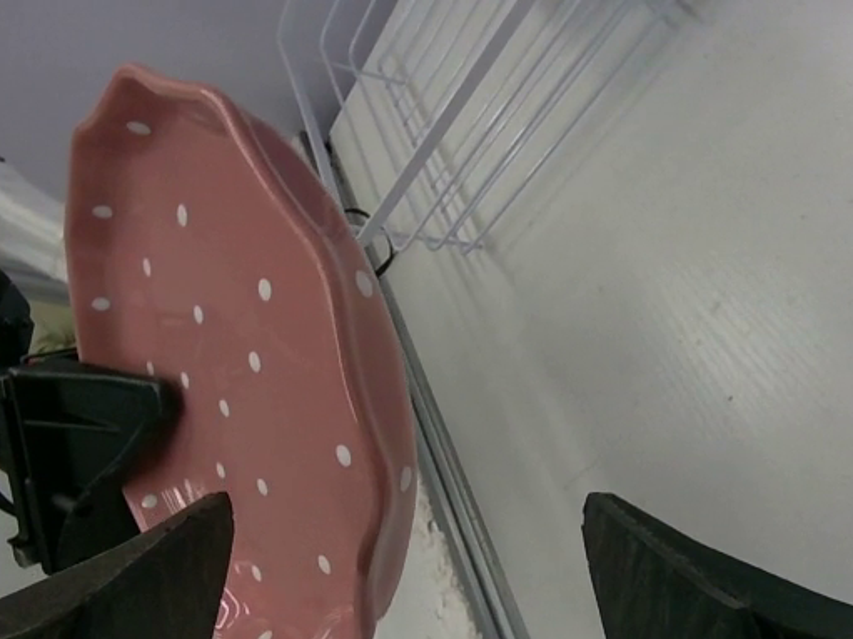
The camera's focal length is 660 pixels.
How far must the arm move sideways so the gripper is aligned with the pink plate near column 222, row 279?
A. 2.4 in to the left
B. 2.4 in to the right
A.
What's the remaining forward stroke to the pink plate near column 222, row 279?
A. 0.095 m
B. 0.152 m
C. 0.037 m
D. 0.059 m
A.
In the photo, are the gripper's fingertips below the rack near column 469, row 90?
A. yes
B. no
A.
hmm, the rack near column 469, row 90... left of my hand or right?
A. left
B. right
B.
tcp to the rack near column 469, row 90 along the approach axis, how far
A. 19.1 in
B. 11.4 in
B.
